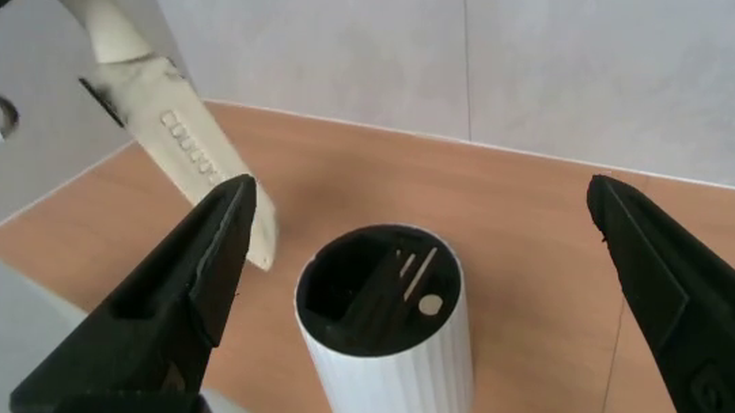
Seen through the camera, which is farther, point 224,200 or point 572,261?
point 572,261

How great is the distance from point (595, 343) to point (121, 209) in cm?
88.9

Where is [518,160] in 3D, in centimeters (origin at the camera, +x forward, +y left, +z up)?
(80.3, -27.8, 8.4)

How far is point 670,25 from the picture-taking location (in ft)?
1.842

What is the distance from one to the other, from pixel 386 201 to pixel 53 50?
74.9 centimetres

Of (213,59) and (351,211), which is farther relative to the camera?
(213,59)

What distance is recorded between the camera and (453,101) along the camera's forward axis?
812mm

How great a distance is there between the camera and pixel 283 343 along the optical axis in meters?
0.598

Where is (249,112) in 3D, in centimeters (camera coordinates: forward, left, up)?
(115.4, 30.1, 24.2)

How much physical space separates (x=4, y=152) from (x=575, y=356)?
3.503ft

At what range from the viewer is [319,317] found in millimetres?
382

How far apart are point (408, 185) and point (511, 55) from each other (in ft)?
0.922

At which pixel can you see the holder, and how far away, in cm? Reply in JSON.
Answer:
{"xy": [387, 341], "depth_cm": 34.9}

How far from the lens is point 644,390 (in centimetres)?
46.2

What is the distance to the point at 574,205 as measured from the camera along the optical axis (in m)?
0.690

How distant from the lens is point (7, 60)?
871mm

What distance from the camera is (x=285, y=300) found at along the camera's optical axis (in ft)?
2.130

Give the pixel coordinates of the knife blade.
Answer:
[177,131]

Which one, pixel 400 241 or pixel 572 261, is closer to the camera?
pixel 400 241
